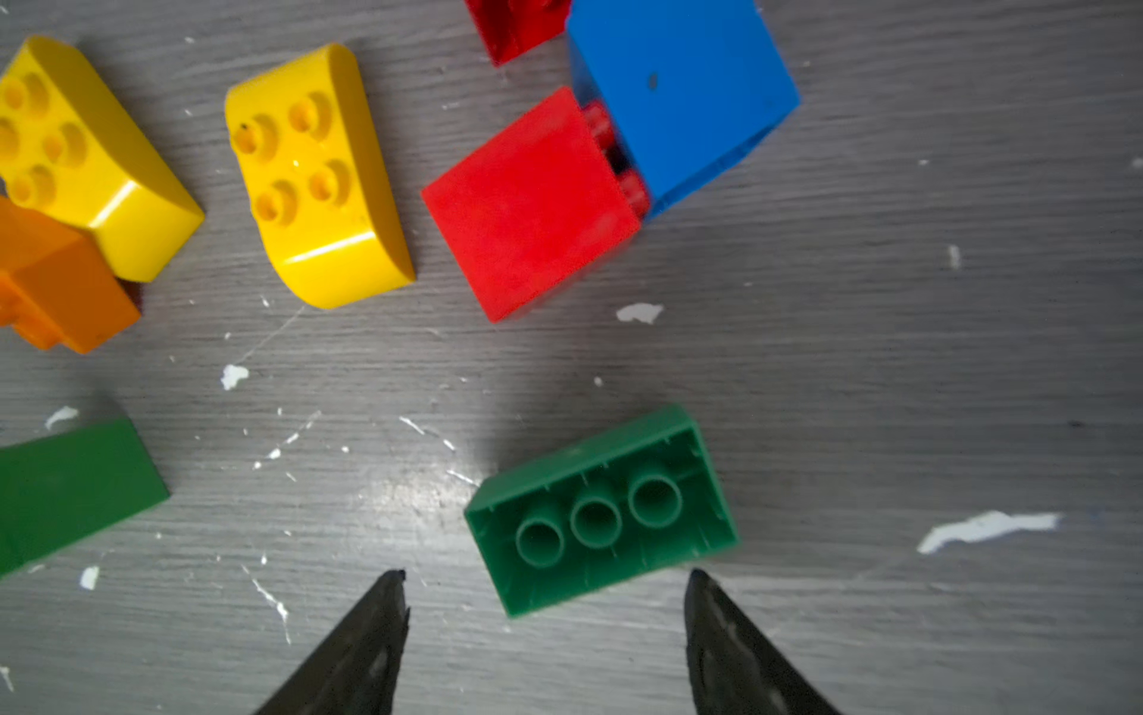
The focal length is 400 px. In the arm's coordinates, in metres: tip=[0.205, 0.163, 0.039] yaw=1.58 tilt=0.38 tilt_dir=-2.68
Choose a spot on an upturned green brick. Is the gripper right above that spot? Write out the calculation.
Upturned green brick: pixel (599, 510)
Going straight down, the gripper lands at: (560, 560)
Offset right in the image ≈ 0.010 m
Offset up in the image ≈ 0.011 m
Image right, in the arm's axes = (cos(yaw), sin(yaw)) = (cos(1.58), sin(1.58)) = (-0.009, 1.000)
Image up, in the arm's axes = (-sin(yaw), cos(yaw)) = (-1.000, -0.009)
Move = offset right · image right + offset up · image up = 0.010 · (-0.009, 1.000) + 0.011 · (-1.000, -0.009) = (-0.011, 0.010) m
Target = tip + move = (0.205, 0.163) + (-0.011, 0.010) = (0.194, 0.173) m
Length of the move = √((-0.011)² + 0.010²) = 0.015 m
Lined up (within 0.02 m)? 0.015 < 0.02, so yes
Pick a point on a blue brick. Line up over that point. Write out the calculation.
Blue brick: pixel (681, 93)
Going straight down, the gripper lands at: (560, 560)
Offset right in the image ≈ 0.026 m
Offset up in the image ≈ 0.101 m
Image right, in the arm's axes = (cos(yaw), sin(yaw)) = (cos(1.58), sin(1.58)) = (-0.009, 1.000)
Image up, in the arm's axes = (-sin(yaw), cos(yaw)) = (-1.000, -0.009)
Move = offset right · image right + offset up · image up = 0.026 · (-0.009, 1.000) + 0.101 · (-1.000, -0.009) = (-0.101, 0.025) m
Target = tip + move = (0.205, 0.163) + (-0.101, 0.025) = (0.104, 0.188) m
Length of the move = √((-0.101)² + 0.025²) = 0.104 m
Lined up before the move (within 0.02 m)? 0.104 ≥ 0.02, so no
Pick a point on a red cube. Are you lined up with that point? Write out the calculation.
Red cube: pixel (531, 204)
Going straight down, the gripper lands at: (560, 560)
Offset right in the image ≈ -0.004 m
Offset up in the image ≈ 0.082 m
Image right, in the arm's axes = (cos(yaw), sin(yaw)) = (cos(1.58), sin(1.58)) = (-0.009, 1.000)
Image up, in the arm's axes = (-sin(yaw), cos(yaw)) = (-1.000, -0.009)
Move = offset right · image right + offset up · image up = -0.004 · (-0.009, 1.000) + 0.082 · (-1.000, -0.009) = (-0.082, -0.005) m
Target = tip + move = (0.205, 0.163) + (-0.082, -0.005) = (0.123, 0.158) m
Length of the move = √((-0.082)² + (-0.005)²) = 0.082 m
Lined up (within 0.02 m)? 0.082 ≥ 0.02, so no
